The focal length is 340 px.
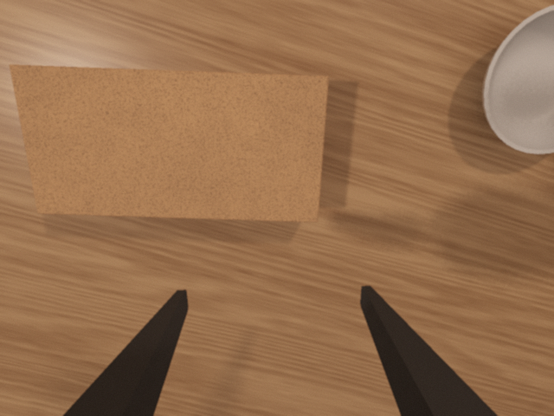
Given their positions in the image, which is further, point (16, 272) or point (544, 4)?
point (16, 272)

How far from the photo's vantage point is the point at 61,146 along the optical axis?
23.4cm

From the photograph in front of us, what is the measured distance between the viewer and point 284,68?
0.860ft

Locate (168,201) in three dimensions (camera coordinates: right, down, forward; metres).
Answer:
(-0.079, -0.005, 0.247)

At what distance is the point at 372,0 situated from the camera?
24.8 cm

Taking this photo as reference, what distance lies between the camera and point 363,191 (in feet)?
0.96

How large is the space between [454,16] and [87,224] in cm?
34.3

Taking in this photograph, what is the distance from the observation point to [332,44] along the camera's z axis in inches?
10.12

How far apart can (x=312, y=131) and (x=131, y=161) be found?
0.13 m

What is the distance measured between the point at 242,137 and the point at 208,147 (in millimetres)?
25

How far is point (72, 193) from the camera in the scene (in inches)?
9.63

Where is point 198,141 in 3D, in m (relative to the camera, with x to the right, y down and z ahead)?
(-0.054, -0.046, 0.233)

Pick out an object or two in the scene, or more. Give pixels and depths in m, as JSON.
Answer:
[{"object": "bowl", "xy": [524, 86], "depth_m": 0.263}, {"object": "box", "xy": [172, 142], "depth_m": 0.234}]

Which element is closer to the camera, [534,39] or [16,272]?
[534,39]

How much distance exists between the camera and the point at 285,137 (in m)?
0.23

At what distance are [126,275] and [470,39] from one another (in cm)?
35.0

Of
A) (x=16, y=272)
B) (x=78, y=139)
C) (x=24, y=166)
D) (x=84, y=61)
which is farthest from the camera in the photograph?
(x=16, y=272)

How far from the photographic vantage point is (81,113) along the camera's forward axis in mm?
228
